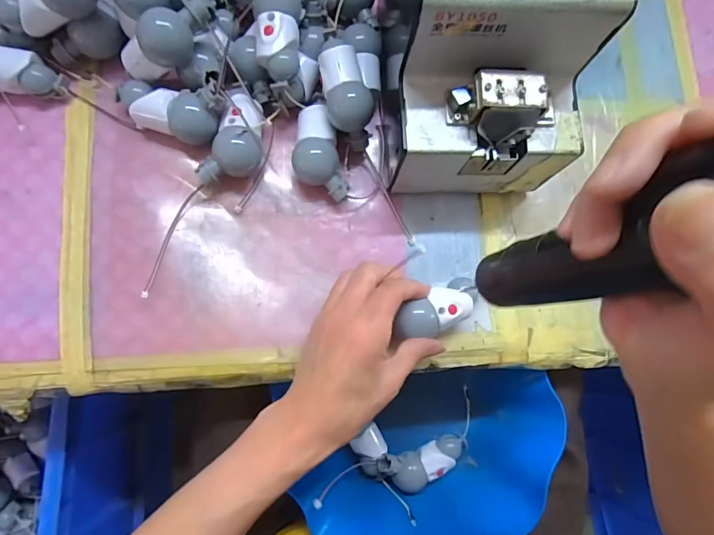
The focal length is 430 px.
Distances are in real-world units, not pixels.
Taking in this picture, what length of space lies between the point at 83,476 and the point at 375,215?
42.4 centimetres

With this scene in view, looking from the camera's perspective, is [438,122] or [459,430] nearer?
[438,122]

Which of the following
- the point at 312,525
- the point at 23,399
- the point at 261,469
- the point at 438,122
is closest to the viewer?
the point at 261,469

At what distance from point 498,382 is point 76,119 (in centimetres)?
43.8

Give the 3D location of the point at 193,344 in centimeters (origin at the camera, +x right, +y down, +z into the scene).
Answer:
(-12.3, 5.8, 32.5)

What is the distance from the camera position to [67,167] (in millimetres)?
331

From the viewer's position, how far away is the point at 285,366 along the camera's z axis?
0.334 m

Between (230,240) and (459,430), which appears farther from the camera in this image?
(459,430)

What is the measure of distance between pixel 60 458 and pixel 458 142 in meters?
0.456

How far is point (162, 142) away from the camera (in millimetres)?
342

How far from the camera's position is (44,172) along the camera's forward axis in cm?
32.9

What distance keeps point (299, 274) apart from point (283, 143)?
4.43 inches

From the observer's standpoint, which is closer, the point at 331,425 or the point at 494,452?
the point at 331,425

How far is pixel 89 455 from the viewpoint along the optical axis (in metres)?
0.474

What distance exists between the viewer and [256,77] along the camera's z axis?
1.136ft

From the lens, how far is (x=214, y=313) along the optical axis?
1.070 ft

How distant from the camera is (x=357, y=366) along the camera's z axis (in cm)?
27.0

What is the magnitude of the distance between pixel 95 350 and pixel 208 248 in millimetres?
110

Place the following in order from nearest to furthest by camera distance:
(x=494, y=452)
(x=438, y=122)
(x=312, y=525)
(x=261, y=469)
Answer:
1. (x=261, y=469)
2. (x=438, y=122)
3. (x=312, y=525)
4. (x=494, y=452)

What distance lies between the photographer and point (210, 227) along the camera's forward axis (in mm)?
336

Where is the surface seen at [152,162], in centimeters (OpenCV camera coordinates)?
(-16.0, -8.2, 33.9)

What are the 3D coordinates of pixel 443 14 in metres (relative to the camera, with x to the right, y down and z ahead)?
(0.049, -0.143, 0.243)

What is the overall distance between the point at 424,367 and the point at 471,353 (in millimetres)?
40
